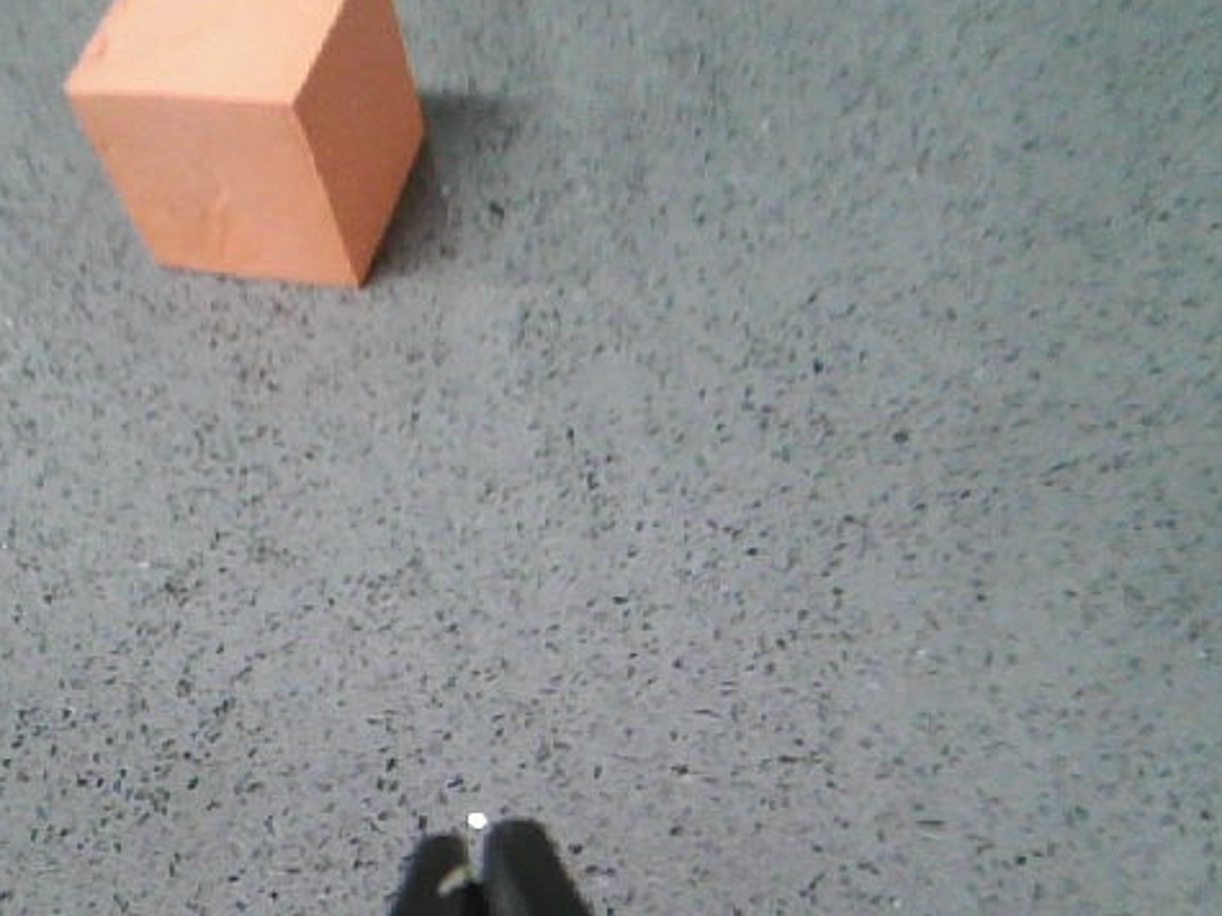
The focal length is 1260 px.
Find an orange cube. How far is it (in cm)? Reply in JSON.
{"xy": [253, 119], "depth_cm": 29.4}
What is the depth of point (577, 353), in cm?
31.4
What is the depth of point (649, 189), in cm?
33.8
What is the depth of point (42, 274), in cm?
36.3
